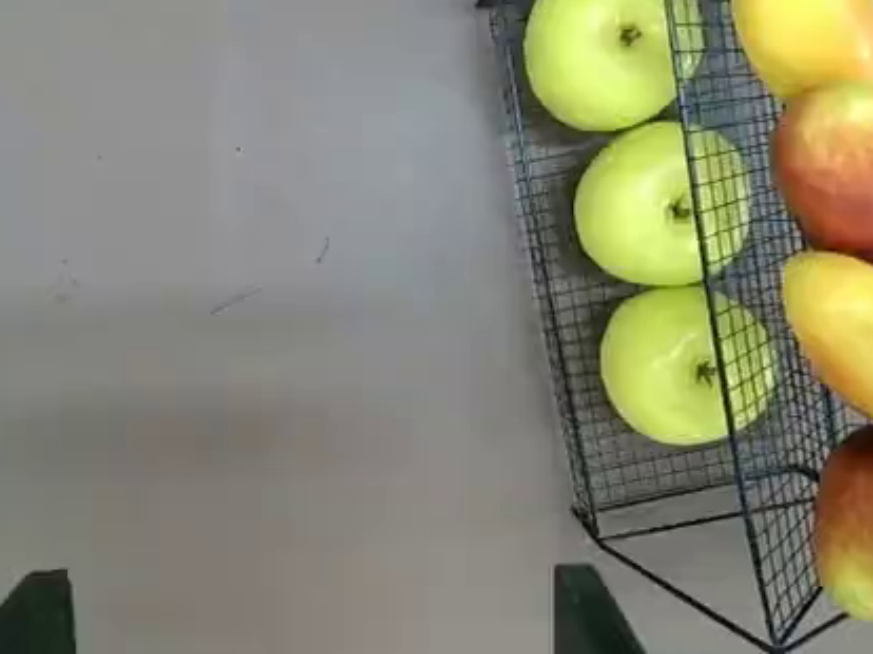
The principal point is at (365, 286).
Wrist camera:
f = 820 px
the fingertips are the origin. camera axes are x right, y down, z forward. where is the green apple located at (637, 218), in centimetres? Answer: (17.8, -9.7, 35.2)
